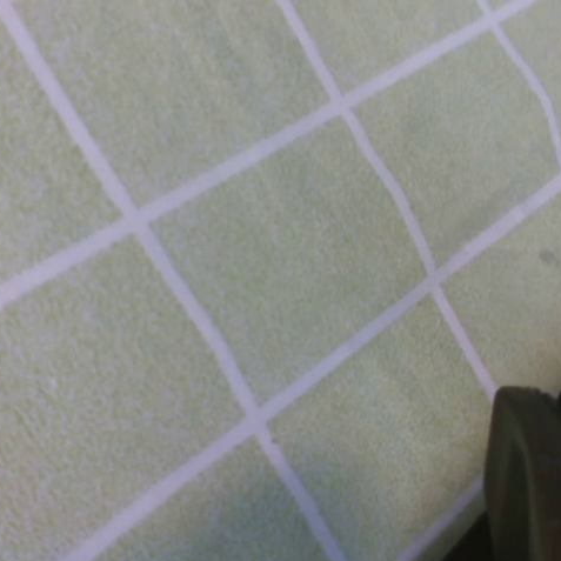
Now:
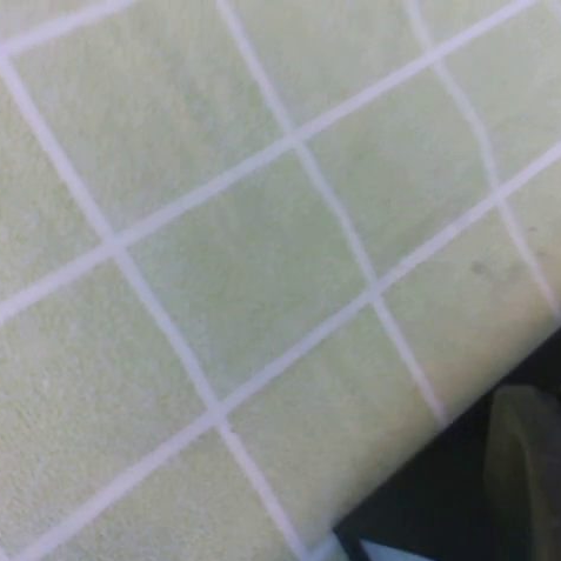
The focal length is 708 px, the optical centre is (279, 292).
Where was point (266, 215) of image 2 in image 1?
[310, 190]
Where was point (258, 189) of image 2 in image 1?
[300, 160]
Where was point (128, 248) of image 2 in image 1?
[152, 224]
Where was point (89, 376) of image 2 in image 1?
[106, 375]
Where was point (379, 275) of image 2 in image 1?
[439, 262]
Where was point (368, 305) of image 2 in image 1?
[428, 296]
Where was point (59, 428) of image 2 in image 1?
[69, 437]
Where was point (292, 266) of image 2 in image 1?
[340, 249]
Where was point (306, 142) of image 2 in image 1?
[354, 109]
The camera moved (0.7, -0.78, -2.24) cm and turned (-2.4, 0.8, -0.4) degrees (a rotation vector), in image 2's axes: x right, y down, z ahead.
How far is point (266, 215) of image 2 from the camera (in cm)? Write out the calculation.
In image 1: (310, 190)
Lens distortion: small
With the camera's turn undone = (310, 190) rotated by (2.4, -0.8, 0.4) degrees = (301, 160)
Shift in y = 160 − 215 = -55 px
Pixels from centre = 160 − 292 = -132 px
Depth = (focal length × move down − pixels from centre × move ahead) ÷ shift = (708 × (-0.78) − (-132) × (-2.24)) ÷ (-55) = (-552.24 − 295.68) ÷ (-55) = -847.92 ÷ (-55) = 15.4 cm
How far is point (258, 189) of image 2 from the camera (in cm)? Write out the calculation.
In image 1: (300, 160)
Lens distortion: small
With the camera's turn undone = (300, 160) rotated by (2.4, -0.8, 0.4) degrees = (291, 129)
Shift in y = 129 − 189 = -60 px
Pixels from centre = 129 − 292 = -163 px
Depth = (focal length × move down − pixels from centre × move ahead) ÷ shift = (708 × (-0.78) − (-163) × (-2.24)) ÷ (-60) = (-552.24 − 365.12) ÷ (-60) = -917.36 ÷ (-60) = 15.3 cm
